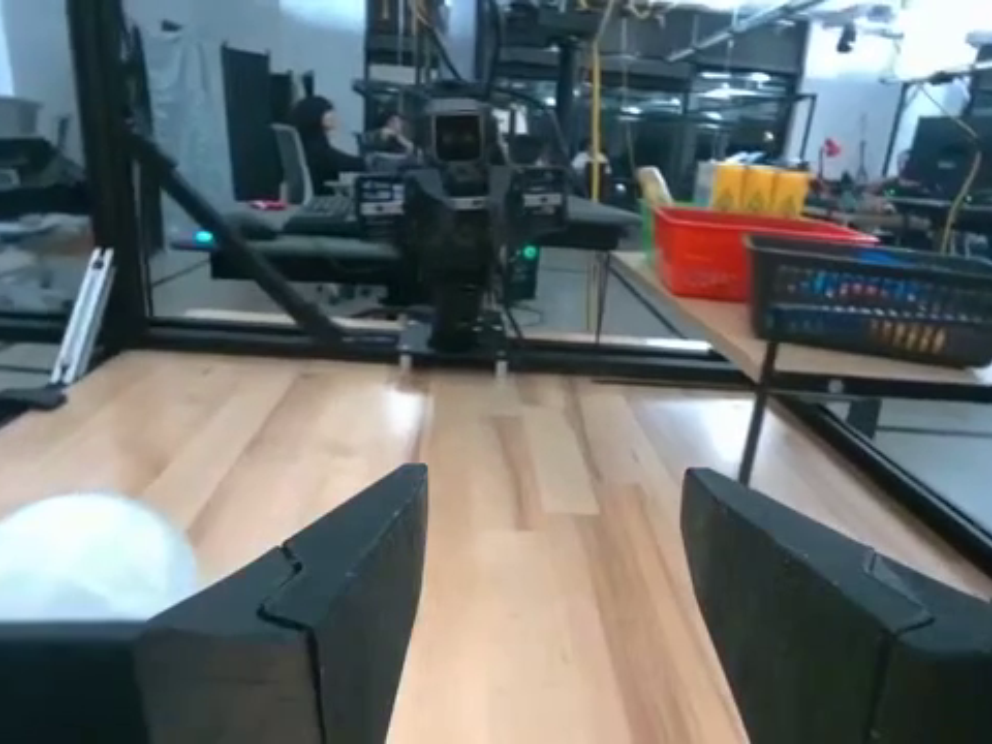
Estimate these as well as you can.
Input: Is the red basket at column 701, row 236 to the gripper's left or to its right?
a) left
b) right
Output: b)
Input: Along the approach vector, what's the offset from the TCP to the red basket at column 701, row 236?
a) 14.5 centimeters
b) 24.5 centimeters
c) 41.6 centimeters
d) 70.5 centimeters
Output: c)
